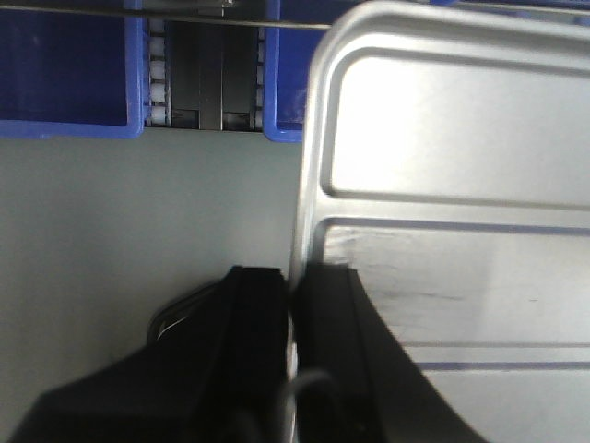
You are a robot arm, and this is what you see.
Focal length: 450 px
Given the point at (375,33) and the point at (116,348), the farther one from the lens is the point at (116,348).
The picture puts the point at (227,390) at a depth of eighty millimetres.
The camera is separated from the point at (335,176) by one hundred thirty millimetres.
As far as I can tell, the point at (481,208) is one hundred thirty-eight millimetres from the camera.
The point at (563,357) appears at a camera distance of one hundred fifty-four millimetres.
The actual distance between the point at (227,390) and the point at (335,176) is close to sixty-eight millimetres.
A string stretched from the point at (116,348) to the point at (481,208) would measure nine hundred eighty-four millimetres.
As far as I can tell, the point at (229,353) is eighty-six millimetres from the camera.
